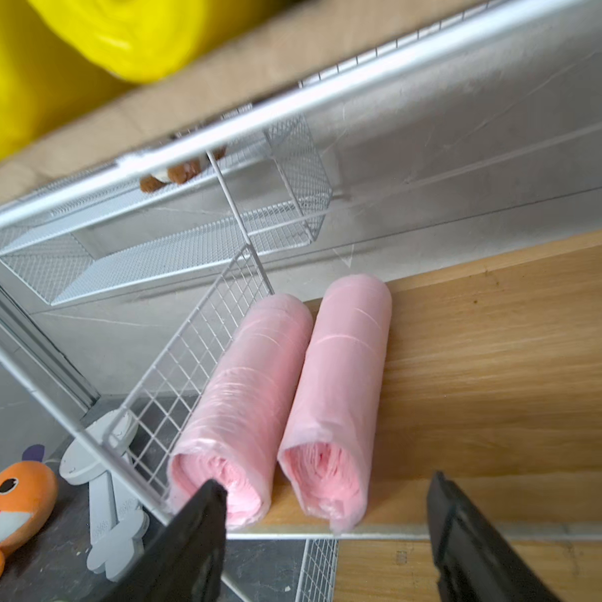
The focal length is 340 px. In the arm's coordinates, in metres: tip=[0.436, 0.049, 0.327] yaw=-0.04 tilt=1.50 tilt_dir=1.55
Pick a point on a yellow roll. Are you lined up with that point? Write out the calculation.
Yellow roll: at (141, 38)
Going straight down, the gripper lands at: (386, 599)
Error right in the picture ≈ -0.005 m
Error up in the picture ≈ 0.024 m
Picture right, in the arm's axes = (cos(yaw), sin(yaw)) = (cos(-0.04), sin(-0.04)) = (0.999, -0.040)
Picture up, in the arm's axes = (-sin(yaw), cos(yaw)) = (0.040, 0.999)
Move = error right × picture right + error up × picture up = -0.005 × (0.999, -0.040) + 0.024 × (0.040, 0.999) = (-0.004, 0.024) m
New position = tip + move = (0.436, 0.049) + (-0.004, 0.024) = (0.432, 0.073) m
Distance to move = √((-0.004)² + 0.024²) = 0.024 m
Lined up (within 0.02 m)? 0.024 ≥ 0.02, so no
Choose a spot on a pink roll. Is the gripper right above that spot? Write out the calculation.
Pink roll: at (335, 487)
Going straight down, the gripper lands at: (386, 599)
Error right in the picture ≈ -0.015 m
Error up in the picture ≈ 0.035 m
Picture right, in the arm's axes = (cos(yaw), sin(yaw)) = (cos(-0.04), sin(-0.04)) = (0.999, -0.040)
Picture up, in the arm's axes = (-sin(yaw), cos(yaw)) = (0.040, 0.999)
Move = error right × picture right + error up × picture up = -0.015 × (0.999, -0.040) + 0.035 × (0.040, 0.999) = (-0.014, 0.036) m
New position = tip + move = (0.436, 0.049) + (-0.014, 0.036) = (0.422, 0.085) m
Distance to move = √((-0.014)² + 0.036²) = 0.039 m
Lined up (within 0.02 m)? 0.039 ≥ 0.02, so no
